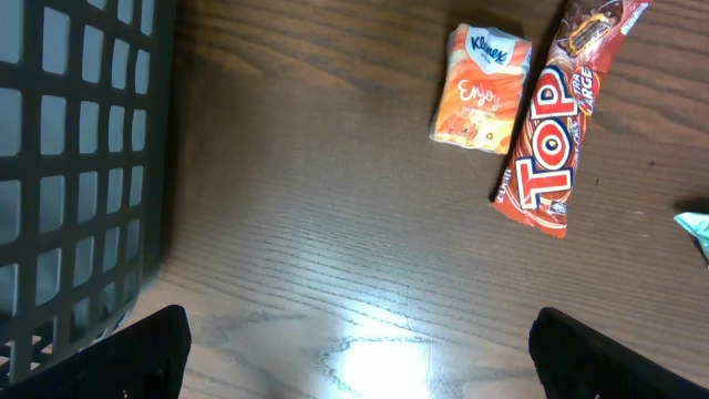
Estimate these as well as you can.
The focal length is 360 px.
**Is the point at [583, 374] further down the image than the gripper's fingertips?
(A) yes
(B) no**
(A)

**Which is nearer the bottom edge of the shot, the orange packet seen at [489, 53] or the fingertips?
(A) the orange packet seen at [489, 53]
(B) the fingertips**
(B)

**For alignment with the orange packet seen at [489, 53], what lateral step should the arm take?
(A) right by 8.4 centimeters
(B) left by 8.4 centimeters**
(A)

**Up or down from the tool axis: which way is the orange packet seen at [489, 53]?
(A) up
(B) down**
(A)

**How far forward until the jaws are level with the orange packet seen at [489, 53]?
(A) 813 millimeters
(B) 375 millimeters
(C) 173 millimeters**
(C)

